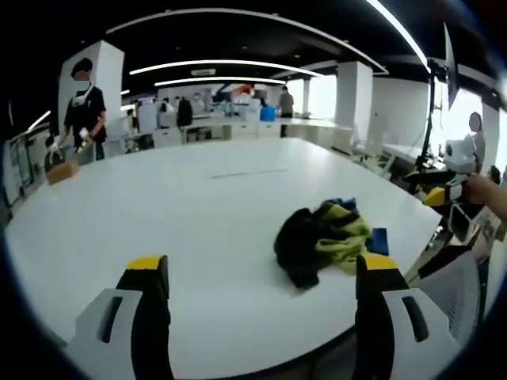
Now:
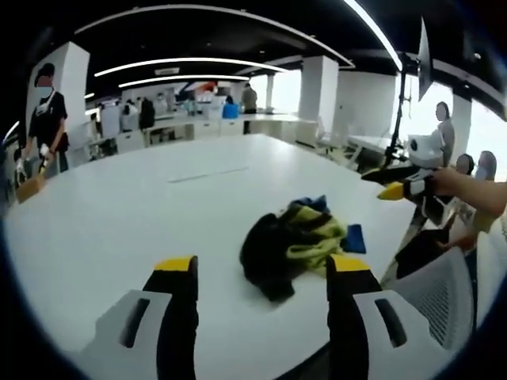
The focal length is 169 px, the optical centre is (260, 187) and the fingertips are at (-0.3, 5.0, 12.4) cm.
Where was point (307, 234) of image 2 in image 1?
[336, 230]
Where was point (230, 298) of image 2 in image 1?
[260, 283]
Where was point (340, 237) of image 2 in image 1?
[365, 236]
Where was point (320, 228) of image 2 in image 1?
[348, 225]
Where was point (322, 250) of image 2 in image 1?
[348, 246]
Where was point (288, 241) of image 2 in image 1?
[319, 234]
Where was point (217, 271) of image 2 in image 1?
[250, 257]
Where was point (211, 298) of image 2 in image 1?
[242, 282]
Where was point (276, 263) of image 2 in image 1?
[305, 253]
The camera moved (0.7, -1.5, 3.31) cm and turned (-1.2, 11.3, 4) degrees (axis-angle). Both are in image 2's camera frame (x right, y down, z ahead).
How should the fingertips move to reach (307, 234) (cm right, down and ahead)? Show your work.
Same point in image 1: (336, 230)
Lens distortion: small
With the camera's turn undone = (336, 230) rotated by (1.2, -11.3, -4) degrees = (301, 220)
Shift in y = 220 - 234 = -14 px
Pixels from centre = 220 - 187 = 33 px
Depth = (focal length × move down - pixels from centre × move ahead) / shift = (169 × (-1.5) - 33 × 3.31) / (-14) = (-253.5 - 109.23) / (-14) = -362.73 / (-14) = 25.9 cm
Right of the camera ≈ 7.7 cm
Down from the camera ≈ 7.6 cm
Offset = (right, down, depth) - fingertips = (7.7, 7.6, 25.9) - (-0.3, 5.0, 12.4) = (8.0, 2.6, 13.5) cm
Between the fingers? no
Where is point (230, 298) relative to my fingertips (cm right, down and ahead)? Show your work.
Same point in image 1: (260, 283)
Lens distortion: too large to triangulate
Estimated depth ≈ 21.0 cm
Right of the camera ≈ -4.4 cm
Down from the camera ≈ 16.6 cm
Offset = (right, down, depth) - fingertips = (-4.4, 16.6, 21.0) - (-0.3, 5.0, 12.4) = (-4.1, 11.6, 8.6) cm
Between the fingers? no
